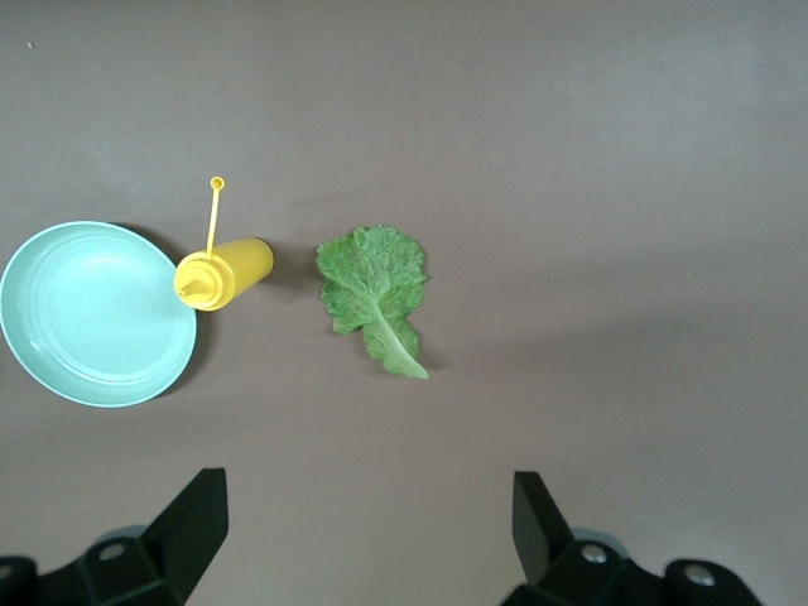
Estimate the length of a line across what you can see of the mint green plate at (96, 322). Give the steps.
Actual size ≈ 19.7 cm
Edges: (56, 226), (134, 402)
Apparent size = √((134 - 56)² + (402 - 226)²) = 193 px
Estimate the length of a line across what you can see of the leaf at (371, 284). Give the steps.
Actual size ≈ 13.8 cm
Edges: (371, 227), (372, 357)
Apparent size = √((372 - 371)² + (357 - 227)²) = 130 px
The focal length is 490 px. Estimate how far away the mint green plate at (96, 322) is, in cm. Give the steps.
Depth = focal length × actual size / apparent size = 490 × 19.7 / 193 = 50.0 cm
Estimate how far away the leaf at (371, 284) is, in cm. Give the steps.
Depth = focal length × actual size / apparent size = 490 × 13.8 / 130 = 52.0 cm
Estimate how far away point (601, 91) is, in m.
0.496
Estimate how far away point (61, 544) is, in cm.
58.5
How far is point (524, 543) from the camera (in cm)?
13.4
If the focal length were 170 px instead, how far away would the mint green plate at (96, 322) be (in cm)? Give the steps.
Depth = focal length × actual size / apparent size = 170 × 19.7 / 193 = 17.4 cm
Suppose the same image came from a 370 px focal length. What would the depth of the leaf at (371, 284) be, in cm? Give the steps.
Depth = focal length × actual size / apparent size = 370 × 13.8 / 130 = 39.3 cm
